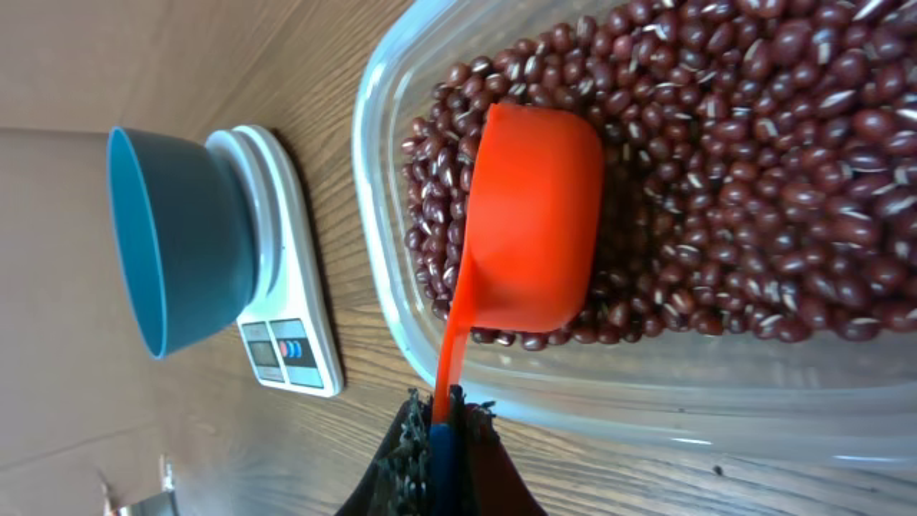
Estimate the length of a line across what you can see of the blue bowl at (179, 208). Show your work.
Real size ~ 13.6 cm
Opposite edges: (165, 137), (204, 337)
Size in pixels = sqrt((204 - 165)**2 + (337 - 137)**2) = 204 px
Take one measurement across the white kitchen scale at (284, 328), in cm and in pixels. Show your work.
Real size ~ 21.3 cm
Opposite edges: (241, 126), (298, 392)
Size in pixels = sqrt((298 - 241)**2 + (392 - 126)**2) = 272 px
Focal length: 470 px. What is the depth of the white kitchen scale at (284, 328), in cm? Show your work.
Depth = focal length * real size / size in pixels = 470 * 21.3 / 272 = 36.8 cm
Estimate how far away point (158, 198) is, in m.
0.273
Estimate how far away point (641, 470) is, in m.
0.178
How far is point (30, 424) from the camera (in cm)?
86.5
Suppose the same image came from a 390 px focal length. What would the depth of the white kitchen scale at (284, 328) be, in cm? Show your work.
Depth = focal length * real size / size in pixels = 390 * 21.3 / 272 = 30.5 cm
